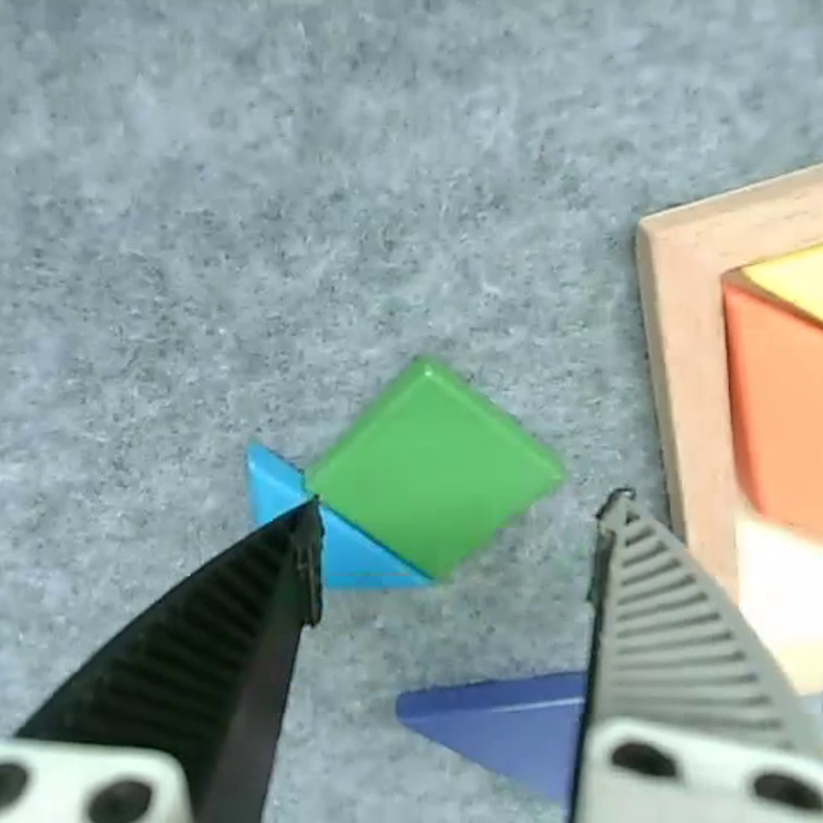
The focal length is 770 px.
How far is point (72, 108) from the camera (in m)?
0.115
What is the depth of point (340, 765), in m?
0.204
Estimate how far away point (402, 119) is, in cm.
11.7
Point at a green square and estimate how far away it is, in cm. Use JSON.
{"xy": [432, 460], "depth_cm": 14.3}
